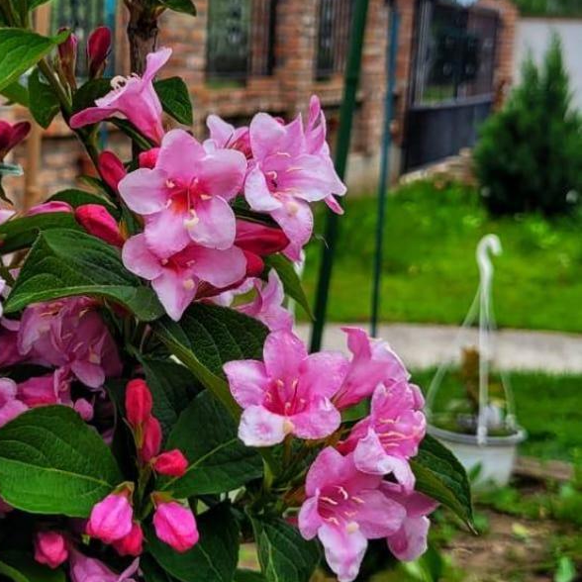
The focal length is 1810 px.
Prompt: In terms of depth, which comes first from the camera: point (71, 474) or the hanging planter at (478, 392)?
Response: point (71, 474)

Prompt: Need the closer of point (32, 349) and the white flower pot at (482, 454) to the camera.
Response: point (32, 349)

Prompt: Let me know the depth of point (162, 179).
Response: 1.5 m

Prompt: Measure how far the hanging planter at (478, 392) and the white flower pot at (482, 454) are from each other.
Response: 0.2 m

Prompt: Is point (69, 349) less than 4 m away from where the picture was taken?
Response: yes

